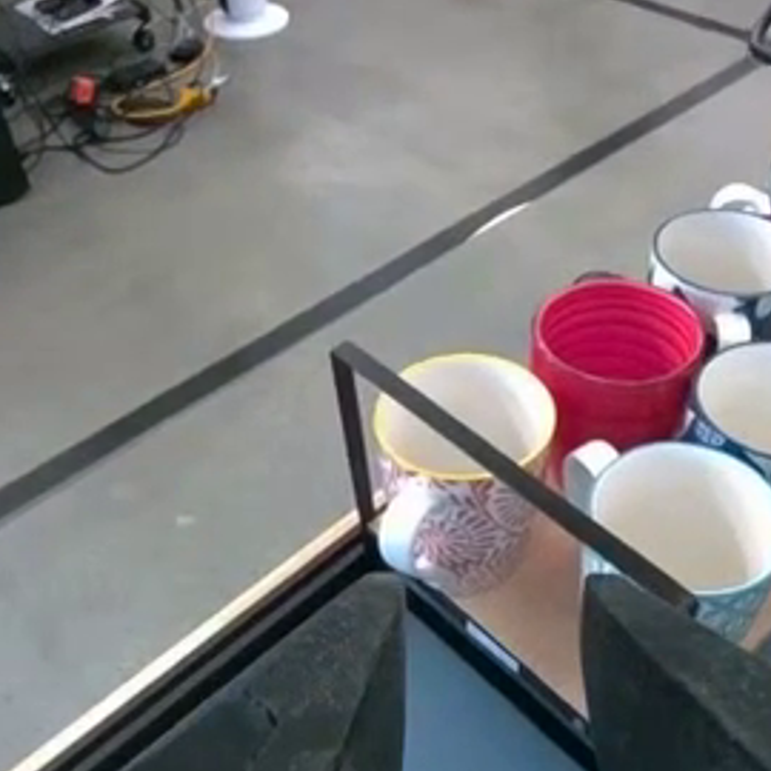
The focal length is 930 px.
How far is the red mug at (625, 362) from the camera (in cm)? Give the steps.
Actual size ≈ 8.9 cm
Edges: (539, 378), (705, 348)
Apparent size = √((705 − 539)² + (378 − 348)²) = 169 px
Distance from the camera = focal length × actual size ÷ apparent size = 930 × 8.9 ÷ 169 = 49.0 cm
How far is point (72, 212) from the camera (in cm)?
251.1
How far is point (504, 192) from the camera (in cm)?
252.3
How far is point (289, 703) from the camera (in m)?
0.073
